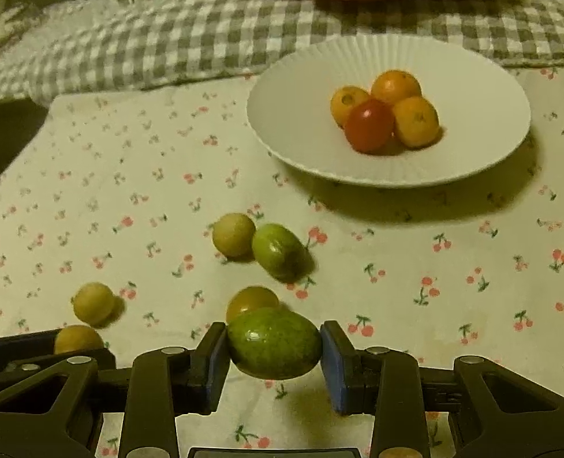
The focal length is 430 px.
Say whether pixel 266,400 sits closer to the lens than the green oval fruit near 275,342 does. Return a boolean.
False

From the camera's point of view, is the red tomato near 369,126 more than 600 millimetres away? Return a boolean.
False

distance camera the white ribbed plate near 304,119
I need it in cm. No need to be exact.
32 centimetres.

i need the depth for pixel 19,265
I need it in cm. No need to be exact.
31 centimetres.

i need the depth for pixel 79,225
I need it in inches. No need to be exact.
13 inches.

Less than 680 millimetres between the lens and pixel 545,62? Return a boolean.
True

